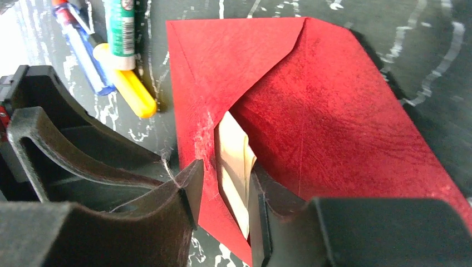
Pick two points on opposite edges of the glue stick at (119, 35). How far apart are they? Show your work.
Actual size ≈ 2.0 cm
Edge pixels: (107, 35), (134, 35)
Apparent size = 134 - 107 = 27 px
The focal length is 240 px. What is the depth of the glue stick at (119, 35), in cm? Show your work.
Depth = focal length · actual size / apparent size = 240 · 2.0 / 27 = 17.8 cm
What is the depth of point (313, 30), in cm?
10.2
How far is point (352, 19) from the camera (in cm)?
9.3
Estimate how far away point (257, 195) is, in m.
0.090
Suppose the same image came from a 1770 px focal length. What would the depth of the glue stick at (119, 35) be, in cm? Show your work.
Depth = focal length · actual size / apparent size = 1770 · 2.0 / 27 = 131.1 cm
